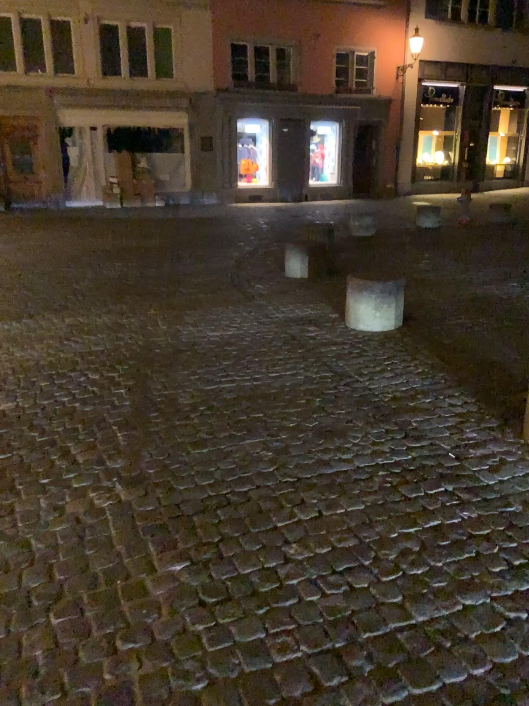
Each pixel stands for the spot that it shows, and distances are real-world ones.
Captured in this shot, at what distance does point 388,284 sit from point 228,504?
303cm

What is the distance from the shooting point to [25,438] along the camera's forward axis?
9.82 ft

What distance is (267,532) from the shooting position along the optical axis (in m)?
2.24

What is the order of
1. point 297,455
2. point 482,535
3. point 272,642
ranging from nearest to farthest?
1. point 272,642
2. point 482,535
3. point 297,455

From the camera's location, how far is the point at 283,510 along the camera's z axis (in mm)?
2381

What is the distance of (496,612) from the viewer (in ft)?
6.09

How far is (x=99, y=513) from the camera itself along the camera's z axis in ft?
7.72

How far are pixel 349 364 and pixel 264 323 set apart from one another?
3.78 ft

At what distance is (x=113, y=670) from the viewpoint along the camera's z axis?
1.64 metres

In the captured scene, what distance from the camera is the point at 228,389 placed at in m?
3.59

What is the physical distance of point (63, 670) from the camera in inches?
64.6

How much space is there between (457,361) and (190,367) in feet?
6.04

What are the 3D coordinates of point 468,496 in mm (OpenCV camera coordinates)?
(876, 645, 2504)

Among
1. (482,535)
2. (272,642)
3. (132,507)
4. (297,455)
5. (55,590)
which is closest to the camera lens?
(272,642)

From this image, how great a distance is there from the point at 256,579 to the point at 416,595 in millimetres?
528

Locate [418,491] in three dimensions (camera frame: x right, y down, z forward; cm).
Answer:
(67, 63, 254)

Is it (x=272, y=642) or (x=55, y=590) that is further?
(x=55, y=590)

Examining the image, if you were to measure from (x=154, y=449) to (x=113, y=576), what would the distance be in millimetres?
902

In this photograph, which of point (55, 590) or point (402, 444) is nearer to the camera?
point (55, 590)

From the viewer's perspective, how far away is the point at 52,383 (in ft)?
12.1

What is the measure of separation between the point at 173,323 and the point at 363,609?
3.44m

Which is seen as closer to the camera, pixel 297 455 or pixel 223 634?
pixel 223 634

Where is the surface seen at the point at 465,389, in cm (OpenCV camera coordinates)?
(125, 27, 362)
